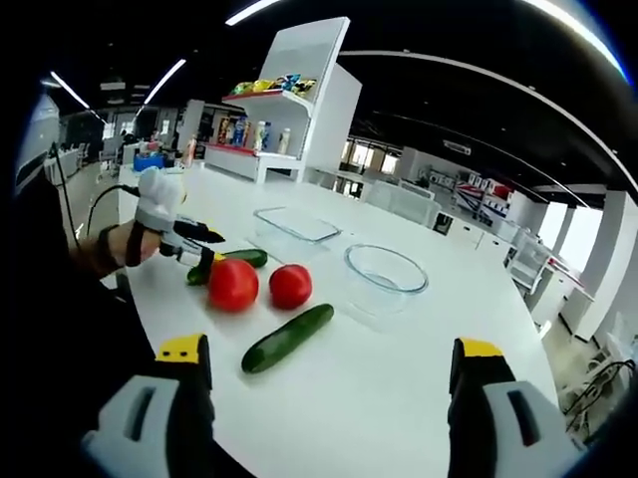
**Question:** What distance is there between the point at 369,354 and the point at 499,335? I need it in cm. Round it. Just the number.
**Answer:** 34

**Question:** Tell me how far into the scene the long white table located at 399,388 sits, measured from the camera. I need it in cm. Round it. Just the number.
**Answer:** 21

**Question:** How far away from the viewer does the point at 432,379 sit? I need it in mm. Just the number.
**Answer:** 222

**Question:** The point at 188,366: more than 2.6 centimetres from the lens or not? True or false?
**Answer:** True.

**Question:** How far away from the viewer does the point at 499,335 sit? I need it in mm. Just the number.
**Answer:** 328

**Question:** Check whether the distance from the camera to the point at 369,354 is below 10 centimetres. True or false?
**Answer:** False.

